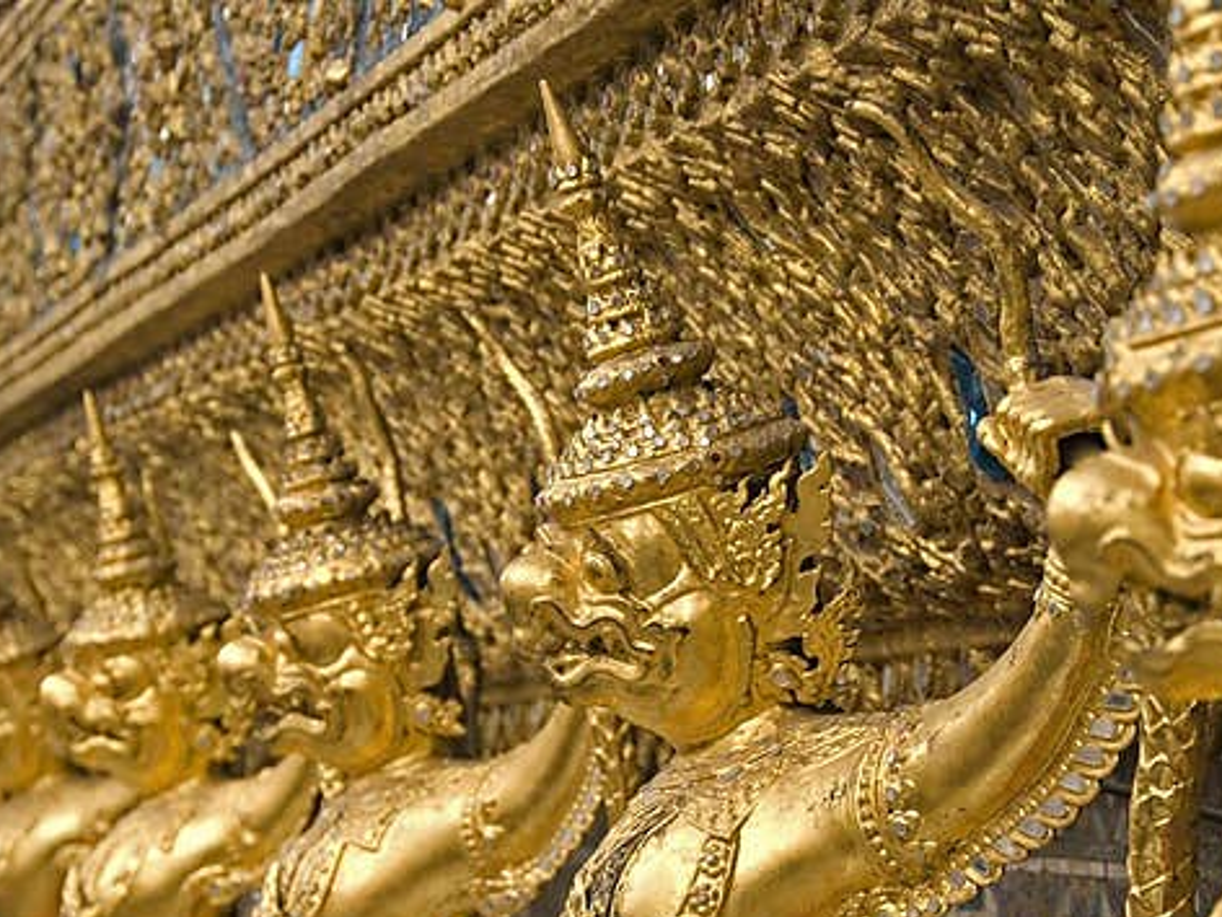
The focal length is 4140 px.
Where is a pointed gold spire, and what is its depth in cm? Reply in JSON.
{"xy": [640, 374], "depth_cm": 227.0}
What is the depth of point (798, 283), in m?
2.490
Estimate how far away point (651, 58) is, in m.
2.518
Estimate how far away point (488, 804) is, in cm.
269.5
